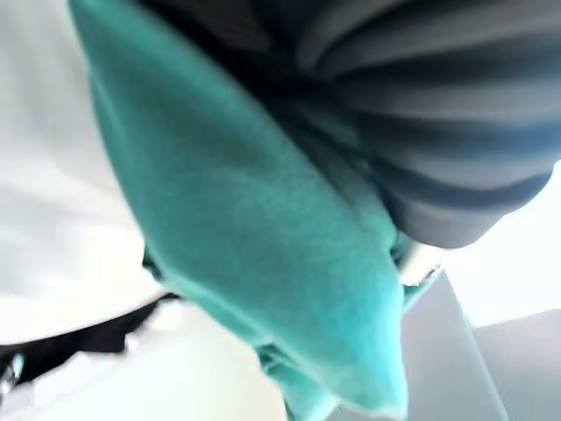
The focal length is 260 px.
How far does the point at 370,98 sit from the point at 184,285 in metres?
0.087

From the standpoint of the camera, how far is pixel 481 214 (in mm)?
80

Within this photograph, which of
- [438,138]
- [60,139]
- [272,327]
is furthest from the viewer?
[60,139]

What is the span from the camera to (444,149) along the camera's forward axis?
0.069 meters

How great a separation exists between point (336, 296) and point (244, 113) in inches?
2.46

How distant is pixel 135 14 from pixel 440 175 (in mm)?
91

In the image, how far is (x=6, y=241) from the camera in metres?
0.180

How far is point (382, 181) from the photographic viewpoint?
87 millimetres

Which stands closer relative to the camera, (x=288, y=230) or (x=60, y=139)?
(x=288, y=230)

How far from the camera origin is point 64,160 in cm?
16.5

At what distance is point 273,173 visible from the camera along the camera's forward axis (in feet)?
0.264

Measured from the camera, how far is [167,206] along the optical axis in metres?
0.089

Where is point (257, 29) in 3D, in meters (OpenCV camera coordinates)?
(-0.008, -0.048, 0.068)

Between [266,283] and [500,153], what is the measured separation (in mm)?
74

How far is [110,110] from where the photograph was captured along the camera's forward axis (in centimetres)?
8.4

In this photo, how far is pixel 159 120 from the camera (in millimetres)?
79

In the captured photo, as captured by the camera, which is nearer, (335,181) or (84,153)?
(335,181)

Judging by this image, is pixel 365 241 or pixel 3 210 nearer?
pixel 365 241

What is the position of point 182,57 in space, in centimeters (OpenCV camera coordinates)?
(-2.7, -4.2, 7.0)

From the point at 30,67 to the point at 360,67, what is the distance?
161mm

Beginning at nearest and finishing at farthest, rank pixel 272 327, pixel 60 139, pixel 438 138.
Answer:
pixel 438 138 → pixel 272 327 → pixel 60 139

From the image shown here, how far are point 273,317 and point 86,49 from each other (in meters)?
0.098

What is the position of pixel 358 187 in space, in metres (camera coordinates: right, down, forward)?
(0.025, -0.011, 0.093)
